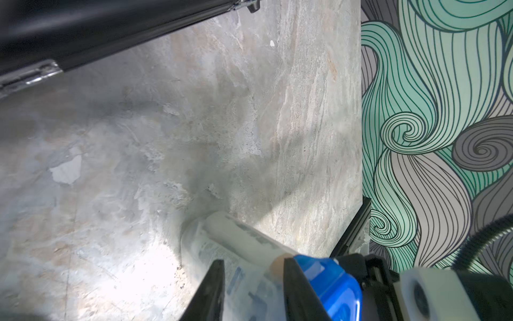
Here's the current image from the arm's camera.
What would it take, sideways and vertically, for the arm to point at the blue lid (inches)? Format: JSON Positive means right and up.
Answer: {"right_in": 2.0, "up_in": -1.0}
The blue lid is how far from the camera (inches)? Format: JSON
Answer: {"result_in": 4.3}
